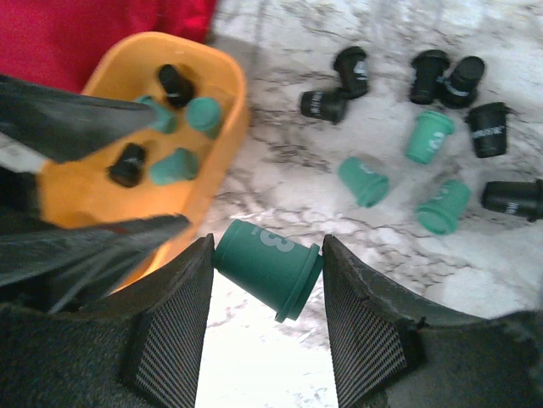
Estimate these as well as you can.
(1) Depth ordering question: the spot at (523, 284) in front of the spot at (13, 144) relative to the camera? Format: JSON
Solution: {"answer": true}
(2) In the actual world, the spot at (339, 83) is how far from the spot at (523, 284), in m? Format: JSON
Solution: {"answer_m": 0.251}
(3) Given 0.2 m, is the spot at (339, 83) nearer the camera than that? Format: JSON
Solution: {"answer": false}
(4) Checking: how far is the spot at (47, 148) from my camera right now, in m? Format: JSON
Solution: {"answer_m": 0.207}
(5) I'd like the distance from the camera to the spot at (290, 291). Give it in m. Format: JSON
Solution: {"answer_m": 0.131}
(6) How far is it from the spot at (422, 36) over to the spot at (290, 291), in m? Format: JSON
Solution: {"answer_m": 0.335}
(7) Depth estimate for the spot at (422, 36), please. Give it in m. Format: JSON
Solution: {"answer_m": 0.345}
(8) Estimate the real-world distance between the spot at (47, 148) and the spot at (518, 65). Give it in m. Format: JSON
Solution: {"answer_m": 0.408}
